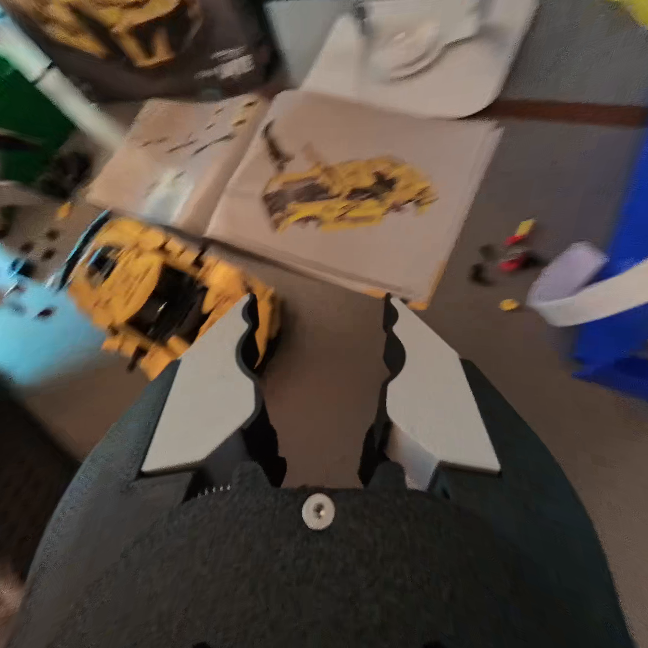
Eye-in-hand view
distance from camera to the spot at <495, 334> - 21.6 cm.
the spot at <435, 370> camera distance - 8.6 cm.
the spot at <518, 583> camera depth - 4.1 cm.
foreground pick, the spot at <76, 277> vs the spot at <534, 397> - The spot at <534, 397>.
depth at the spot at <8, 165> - 45.3 cm.
